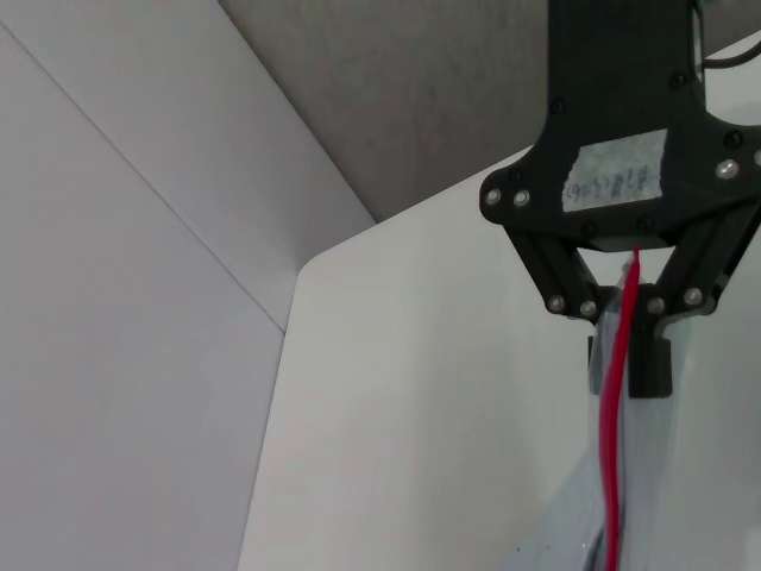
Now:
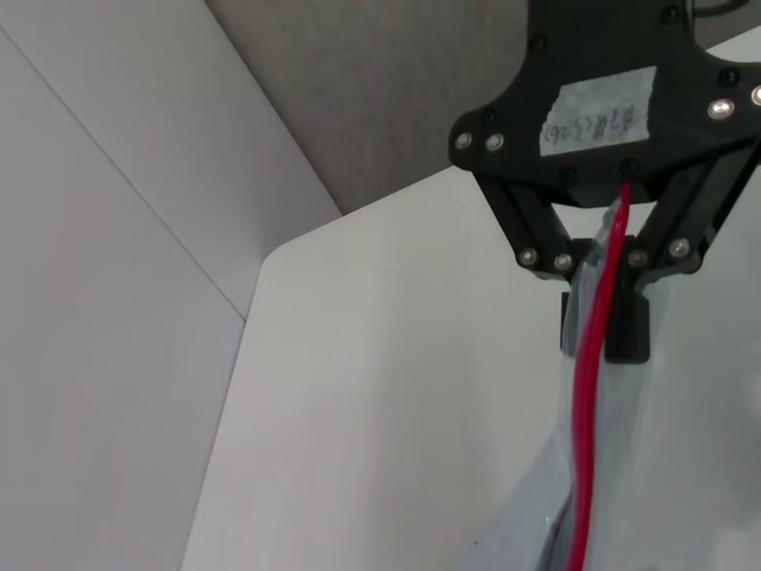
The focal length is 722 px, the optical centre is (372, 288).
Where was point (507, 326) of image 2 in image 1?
[540, 333]
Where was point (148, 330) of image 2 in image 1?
[193, 347]
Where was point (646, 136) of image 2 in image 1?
[659, 194]
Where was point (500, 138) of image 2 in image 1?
[526, 195]
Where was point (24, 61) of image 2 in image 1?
[65, 96]
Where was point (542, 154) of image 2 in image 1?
[565, 210]
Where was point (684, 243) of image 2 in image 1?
[697, 292]
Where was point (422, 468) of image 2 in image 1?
[463, 475]
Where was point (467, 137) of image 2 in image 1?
[496, 193]
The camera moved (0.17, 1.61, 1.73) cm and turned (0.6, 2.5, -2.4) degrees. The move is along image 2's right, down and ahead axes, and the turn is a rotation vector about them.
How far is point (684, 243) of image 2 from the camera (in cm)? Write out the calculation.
In image 1: (697, 292)
Lens distortion: small
With the camera's turn undone = (697, 292) rotated by (-0.6, -2.5, 2.4) degrees = (659, 312)
Disparity in y = 312 - 243 = 69 px
Pixels from centre = 312 - 288 = 24 px
Depth = (focal length * move down - pixels from centre * move ahead) / disparity = (722 * 1.61 - 24 * 1.73) / 69 = (1162.42 - 41.52) / 69 = 1120.9 / 69 = 16.2 cm
